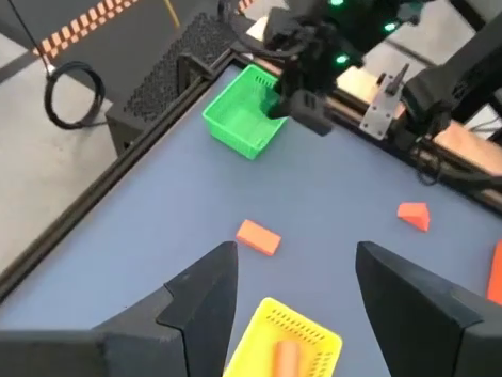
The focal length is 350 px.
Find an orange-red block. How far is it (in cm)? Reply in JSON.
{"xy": [414, 211], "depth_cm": 60.1}
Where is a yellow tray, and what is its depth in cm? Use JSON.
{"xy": [278, 324], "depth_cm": 46.5}
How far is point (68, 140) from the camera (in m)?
1.408
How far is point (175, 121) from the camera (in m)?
0.608
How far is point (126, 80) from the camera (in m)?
1.611
